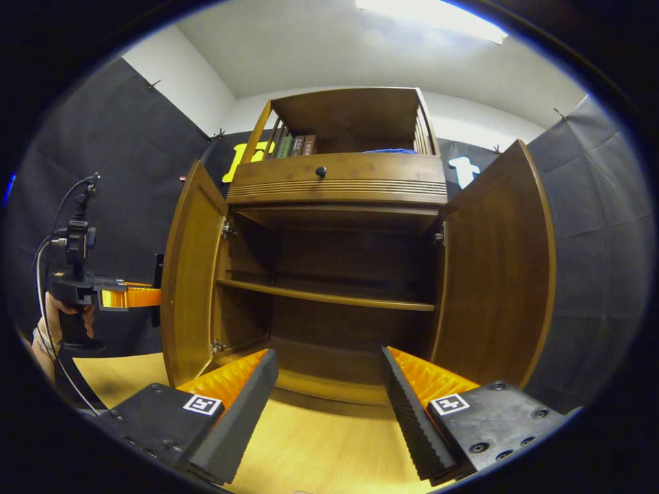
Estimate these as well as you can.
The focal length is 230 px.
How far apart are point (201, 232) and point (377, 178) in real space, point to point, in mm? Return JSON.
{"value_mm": 413}
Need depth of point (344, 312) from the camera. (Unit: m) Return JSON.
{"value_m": 0.784}
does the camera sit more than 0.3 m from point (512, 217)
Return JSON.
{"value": false}
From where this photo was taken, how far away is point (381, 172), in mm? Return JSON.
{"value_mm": 474}
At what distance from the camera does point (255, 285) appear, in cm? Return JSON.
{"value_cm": 49.0}
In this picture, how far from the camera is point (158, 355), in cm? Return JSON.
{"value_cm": 58.6}
